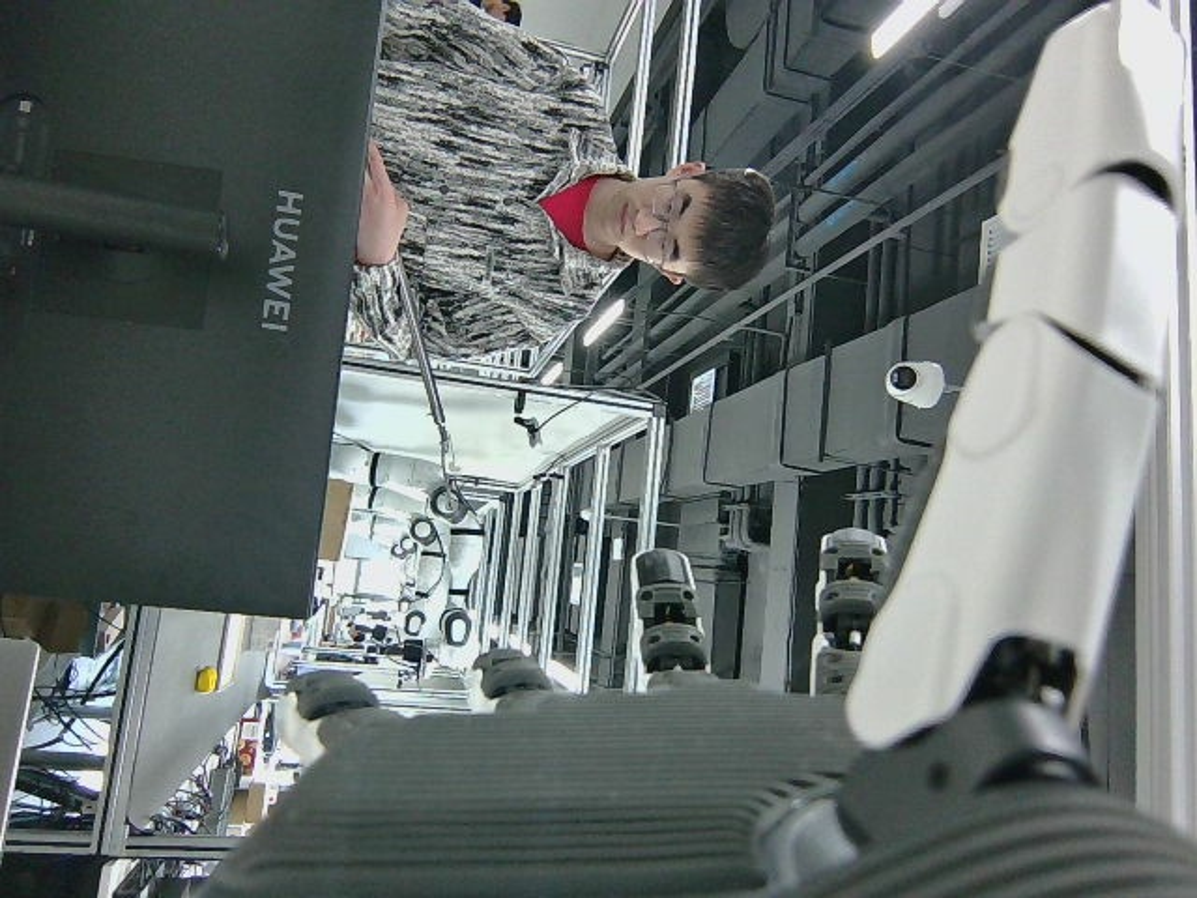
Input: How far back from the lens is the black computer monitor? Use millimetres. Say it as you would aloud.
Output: Six hundred thirty-five millimetres
